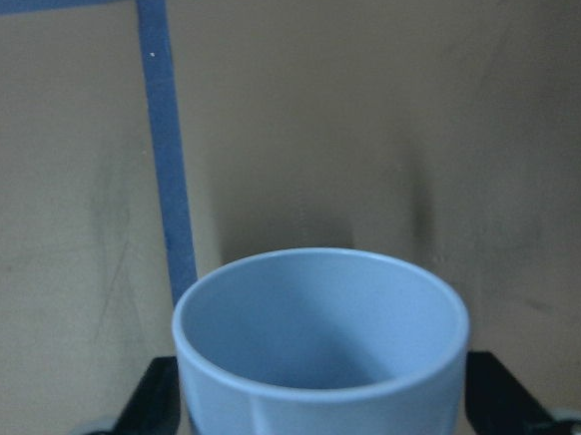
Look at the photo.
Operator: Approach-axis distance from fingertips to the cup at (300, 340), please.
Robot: 0.5cm or so.
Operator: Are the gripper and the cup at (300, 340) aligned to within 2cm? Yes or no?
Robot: Yes.
